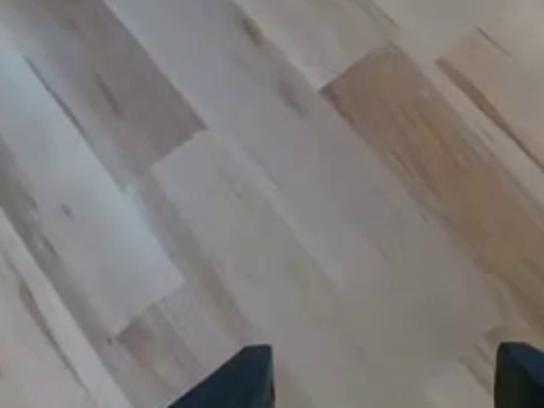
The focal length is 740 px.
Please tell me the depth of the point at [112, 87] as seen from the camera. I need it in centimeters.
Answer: 32.7 cm
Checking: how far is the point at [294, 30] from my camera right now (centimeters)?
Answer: 32.1 cm
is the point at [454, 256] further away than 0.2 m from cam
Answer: yes
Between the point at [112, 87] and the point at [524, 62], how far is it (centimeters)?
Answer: 17.4 cm
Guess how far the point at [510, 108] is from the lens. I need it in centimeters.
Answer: 29.0 cm
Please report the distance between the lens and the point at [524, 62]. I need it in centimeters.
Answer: 29.6 cm
